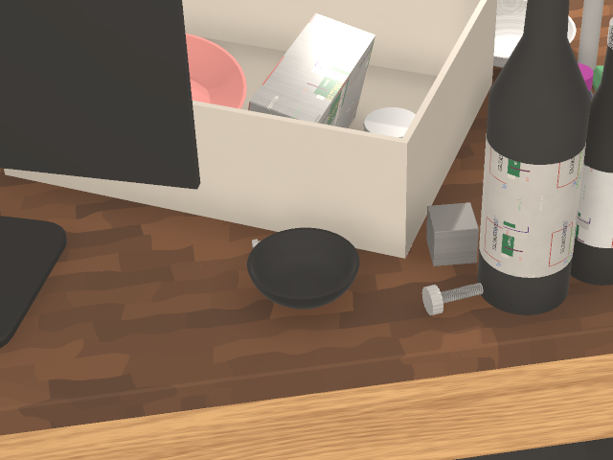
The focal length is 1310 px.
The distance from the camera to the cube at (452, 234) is one thousand one hundred three millimetres.
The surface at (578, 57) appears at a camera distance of one thousand three hundred fifty-nine millimetres.
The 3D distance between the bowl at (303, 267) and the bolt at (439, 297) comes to one hundred twenty-eight millimetres.
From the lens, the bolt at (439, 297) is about one thousand sixty millimetres away.
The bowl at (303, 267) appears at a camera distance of one thousand one hundred twenty-one millimetres.
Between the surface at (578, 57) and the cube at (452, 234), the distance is three hundred fifty-two millimetres.
